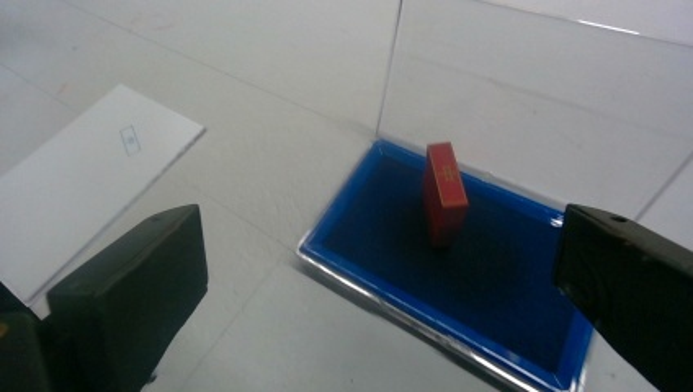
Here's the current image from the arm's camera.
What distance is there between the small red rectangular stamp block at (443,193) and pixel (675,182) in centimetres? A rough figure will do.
15 centimetres

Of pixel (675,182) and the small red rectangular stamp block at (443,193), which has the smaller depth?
the small red rectangular stamp block at (443,193)

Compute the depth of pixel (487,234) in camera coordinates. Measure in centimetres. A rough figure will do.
18 centimetres

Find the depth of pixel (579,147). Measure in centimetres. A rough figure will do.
21 centimetres

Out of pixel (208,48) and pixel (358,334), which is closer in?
pixel (358,334)

